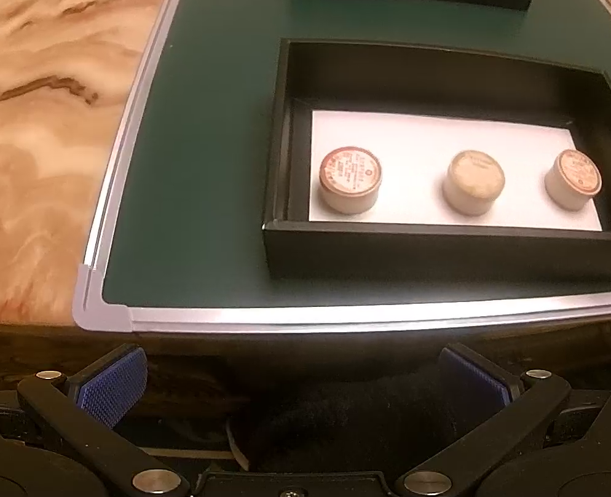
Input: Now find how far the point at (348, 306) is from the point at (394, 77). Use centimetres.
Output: 18cm.
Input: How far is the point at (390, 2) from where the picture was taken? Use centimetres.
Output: 43cm.
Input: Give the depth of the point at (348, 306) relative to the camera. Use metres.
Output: 0.27m.
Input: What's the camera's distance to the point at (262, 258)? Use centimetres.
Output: 29cm.
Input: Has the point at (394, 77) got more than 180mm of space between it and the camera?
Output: Yes.
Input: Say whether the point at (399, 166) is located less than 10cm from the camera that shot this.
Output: No.
